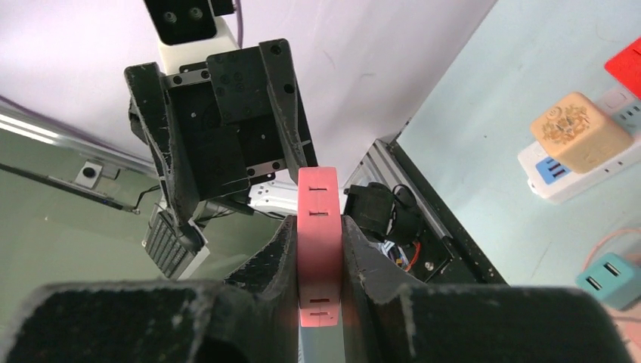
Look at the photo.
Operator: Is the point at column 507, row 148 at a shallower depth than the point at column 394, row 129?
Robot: yep
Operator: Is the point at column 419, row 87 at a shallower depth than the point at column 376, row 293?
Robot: nope
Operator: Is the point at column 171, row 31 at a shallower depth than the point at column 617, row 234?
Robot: yep
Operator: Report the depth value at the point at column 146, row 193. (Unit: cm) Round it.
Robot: Estimated at 80 centimetres.
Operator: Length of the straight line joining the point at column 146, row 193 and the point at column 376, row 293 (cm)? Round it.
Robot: Roughly 86 centimetres in a straight line.
